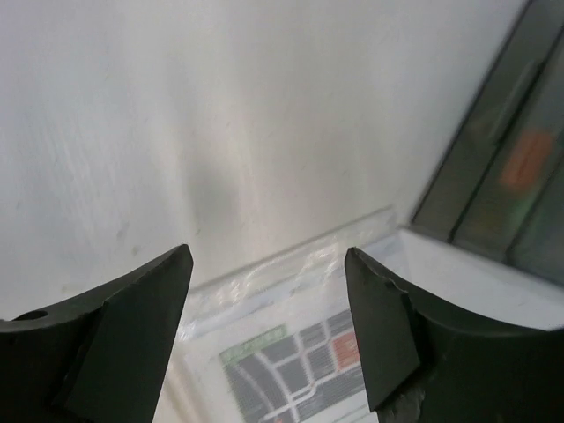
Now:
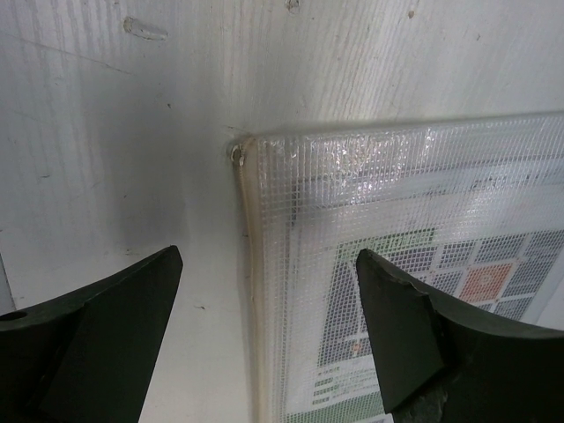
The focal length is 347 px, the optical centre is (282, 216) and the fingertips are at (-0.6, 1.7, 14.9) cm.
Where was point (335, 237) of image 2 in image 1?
[213, 350]
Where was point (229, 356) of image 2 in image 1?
out of view
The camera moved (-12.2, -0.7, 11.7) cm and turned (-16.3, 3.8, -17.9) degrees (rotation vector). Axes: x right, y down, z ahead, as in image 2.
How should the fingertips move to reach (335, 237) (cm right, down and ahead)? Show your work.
In image 1: (213, 350)
Lens distortion: small
Corrected for the turn = (213, 350) rotated by (16.3, -3.8, 17.9) degrees = (172, 219)
Shift in x = 172 - 335 = -163 px
Pixels from centre = 172 - 282 = -110 px
Depth = (focal length * move right - pixels from centre * move ahead) / shift = (347 * (-12.2) - (-110) * 11.7) / (-163) = (-4233.4 - (-1287)) / (-163) = -2946.4 / (-163) = 18.1 cm
Right of the camera = (x - centre x) * depth / focal length = (335 - 282) * 18.1 / 347 = 2.8 cm
Down from the camera = (y - centre y) * depth / focal length = (237 - 216) * 18.1 / 347 = 1.1 cm
Offset = (right, down, depth) - fingertips = (2.8, 1.1, 18.1) - (-0.6, 1.7, 14.9) = (3.4, -0.6, 3.2) cm
Would the fingertips close on that exact spot? no
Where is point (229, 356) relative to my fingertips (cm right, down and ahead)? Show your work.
In image 1: out of view, so can't triangulate
Estimated depth ≈ 21.2 cm
Right of the camera = (x - centre x) * depth / focal length = (229 - 282) * 21.2 / 347 = -3.2 cm
Down from the camera = (y - centre y) * depth / focal length = (356 - 216) * 21.2 / 347 = 8.6 cm
Offset = (right, down, depth) - fingertips = (-3.2, 8.6, 21.2) - (-0.6, 1.7, 14.9) = (-2.6, 6.9, 6.3) cm
Would the fingertips close on that exact spot? no
